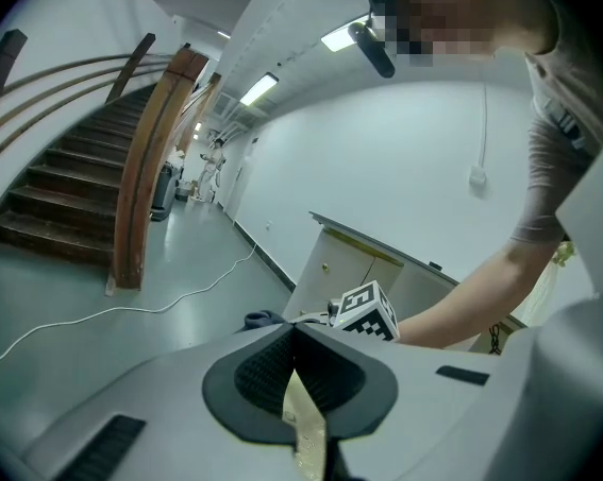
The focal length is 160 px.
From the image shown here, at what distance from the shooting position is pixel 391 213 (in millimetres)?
964

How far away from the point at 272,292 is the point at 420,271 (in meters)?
1.169

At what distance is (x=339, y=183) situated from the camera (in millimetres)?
1320

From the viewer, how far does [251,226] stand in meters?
2.340

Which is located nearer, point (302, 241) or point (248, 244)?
point (302, 241)

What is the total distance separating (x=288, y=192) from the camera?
1.817 meters

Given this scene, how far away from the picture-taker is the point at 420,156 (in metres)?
0.865

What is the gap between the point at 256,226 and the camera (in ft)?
7.278

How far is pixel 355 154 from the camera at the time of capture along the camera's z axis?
4.095 feet

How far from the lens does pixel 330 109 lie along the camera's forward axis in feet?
5.236

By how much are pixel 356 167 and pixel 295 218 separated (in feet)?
2.500

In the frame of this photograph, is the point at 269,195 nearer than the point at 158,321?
No

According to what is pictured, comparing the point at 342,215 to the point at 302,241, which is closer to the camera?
the point at 342,215

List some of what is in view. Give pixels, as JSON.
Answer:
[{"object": "seat", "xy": [304, 429]}]

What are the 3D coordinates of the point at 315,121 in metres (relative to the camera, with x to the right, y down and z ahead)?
(0.178, -1.469, 1.744)

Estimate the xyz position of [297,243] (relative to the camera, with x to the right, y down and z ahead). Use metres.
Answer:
(-0.041, 0.031, 1.554)

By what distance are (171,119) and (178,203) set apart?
2806mm

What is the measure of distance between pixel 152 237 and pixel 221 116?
385.6 centimetres
